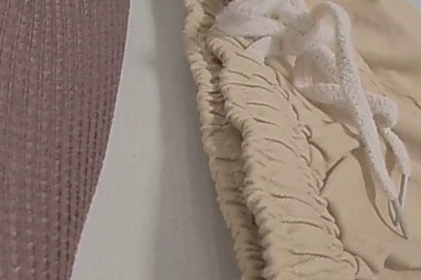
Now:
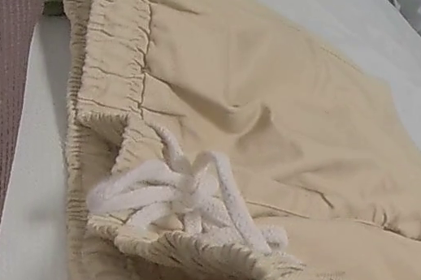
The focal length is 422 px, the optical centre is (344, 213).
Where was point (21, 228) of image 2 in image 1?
[134, 137]
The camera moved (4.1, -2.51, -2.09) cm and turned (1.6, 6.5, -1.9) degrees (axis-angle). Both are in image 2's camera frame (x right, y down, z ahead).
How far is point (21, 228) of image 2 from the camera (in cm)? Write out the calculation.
Match in image 1: (134, 137)
Lens distortion: too large to triangulate
Depth ≈ 12.2 cm
